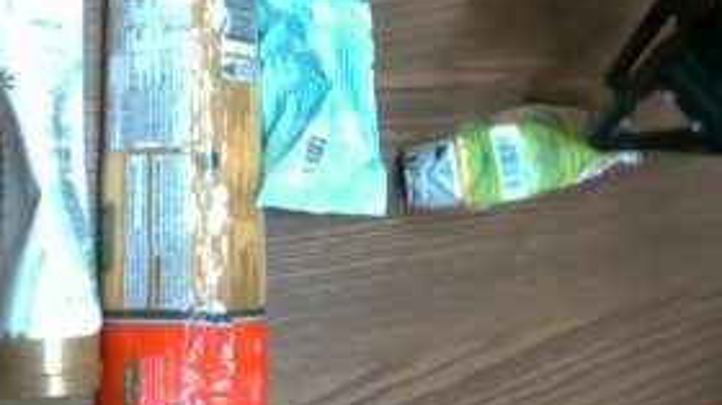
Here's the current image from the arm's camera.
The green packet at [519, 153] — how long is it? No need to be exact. Probably 10 centimetres.
